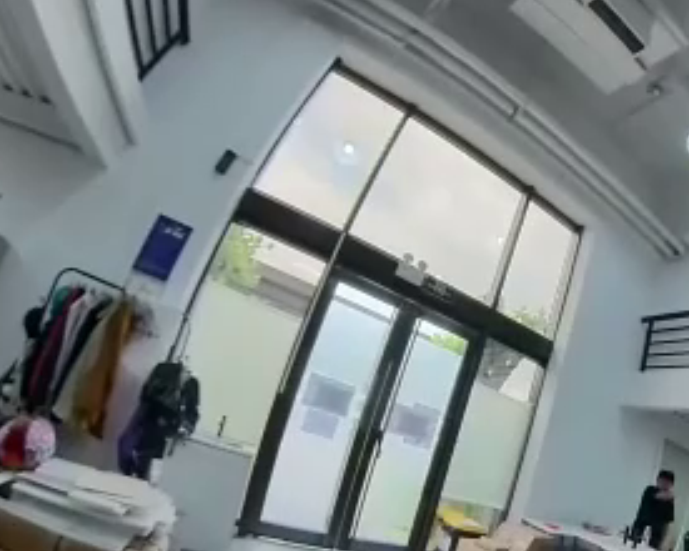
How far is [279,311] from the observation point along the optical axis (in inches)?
138.16

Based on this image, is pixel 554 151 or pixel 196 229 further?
pixel 554 151

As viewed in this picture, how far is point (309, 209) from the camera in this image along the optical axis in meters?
3.82

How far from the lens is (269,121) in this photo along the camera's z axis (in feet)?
11.90

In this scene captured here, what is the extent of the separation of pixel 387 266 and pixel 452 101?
77.67 inches

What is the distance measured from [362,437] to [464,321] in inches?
61.43

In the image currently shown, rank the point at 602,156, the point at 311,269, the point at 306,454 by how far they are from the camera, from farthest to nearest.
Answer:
the point at 602,156
the point at 311,269
the point at 306,454

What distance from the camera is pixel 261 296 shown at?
352.4cm

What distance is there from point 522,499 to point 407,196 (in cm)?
342.9

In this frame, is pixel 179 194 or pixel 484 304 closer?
pixel 179 194

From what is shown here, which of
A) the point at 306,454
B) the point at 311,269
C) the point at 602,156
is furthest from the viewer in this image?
the point at 602,156

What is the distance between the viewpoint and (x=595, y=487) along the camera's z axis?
3.17 m

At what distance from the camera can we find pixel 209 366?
3255mm

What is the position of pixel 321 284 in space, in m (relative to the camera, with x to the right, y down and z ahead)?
(-0.200, 0.076, 3.600)

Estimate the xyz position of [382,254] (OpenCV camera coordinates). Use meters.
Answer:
(0.348, -0.206, 3.783)

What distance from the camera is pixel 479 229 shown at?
4.22 metres

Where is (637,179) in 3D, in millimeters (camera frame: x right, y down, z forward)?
(3814, -1630, 4342)

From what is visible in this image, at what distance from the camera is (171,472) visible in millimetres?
2474

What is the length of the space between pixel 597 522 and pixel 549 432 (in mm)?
1413

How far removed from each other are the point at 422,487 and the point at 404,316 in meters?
1.68

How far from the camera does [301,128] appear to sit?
4.05m

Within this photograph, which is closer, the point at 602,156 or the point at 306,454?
the point at 306,454

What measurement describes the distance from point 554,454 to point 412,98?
4229 mm
